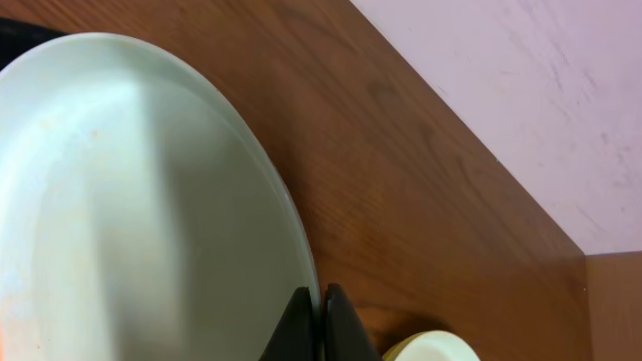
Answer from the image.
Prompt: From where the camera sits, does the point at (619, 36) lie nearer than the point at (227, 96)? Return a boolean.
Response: False

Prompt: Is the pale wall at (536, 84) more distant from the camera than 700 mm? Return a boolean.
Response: False

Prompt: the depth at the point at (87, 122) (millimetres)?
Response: 141 mm.

